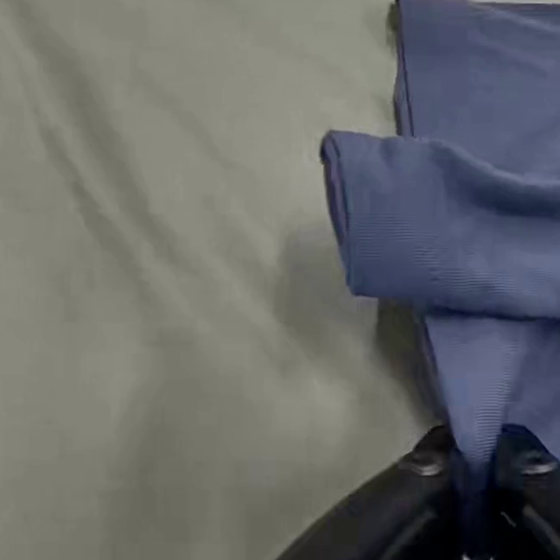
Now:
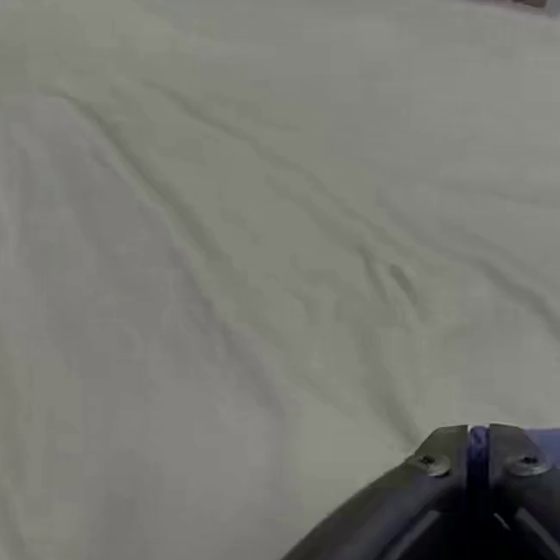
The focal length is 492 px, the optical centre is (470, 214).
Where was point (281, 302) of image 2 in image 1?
[186, 185]
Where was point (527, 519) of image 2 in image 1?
on the gripper
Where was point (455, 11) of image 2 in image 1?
out of view
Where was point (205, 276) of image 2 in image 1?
[93, 159]
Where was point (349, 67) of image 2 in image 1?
out of view
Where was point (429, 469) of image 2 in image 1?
on the gripper
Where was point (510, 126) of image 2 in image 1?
out of view
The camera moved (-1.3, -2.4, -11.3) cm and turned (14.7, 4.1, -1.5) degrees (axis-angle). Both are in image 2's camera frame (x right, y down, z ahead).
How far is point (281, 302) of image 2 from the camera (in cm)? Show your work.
Same point in image 1: (186, 185)
Lens distortion: too large to triangulate
Depth ≈ 28.0 cm
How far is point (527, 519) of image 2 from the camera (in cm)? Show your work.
Same point in image 1: it moves with the camera, so can't triangulate
Depth ≈ 7.6 cm
